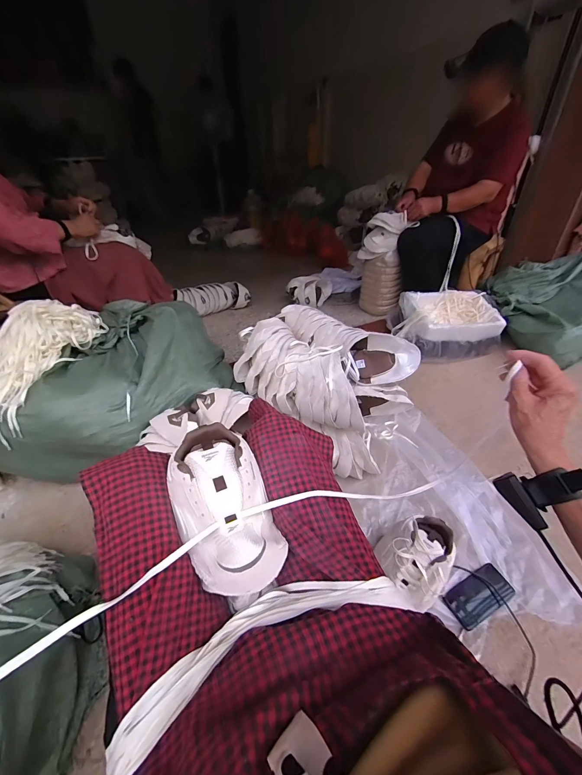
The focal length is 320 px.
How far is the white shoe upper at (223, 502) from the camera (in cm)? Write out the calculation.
Edges: (187, 432), (251, 601)
Physical size ≈ 25.7 cm
Size in the image = √((251 - 187)² + (601 - 432)²) = 181 px
Distance = focal length × physical size / size in the image = 320 × 25.7 / 181 = 45.4 cm
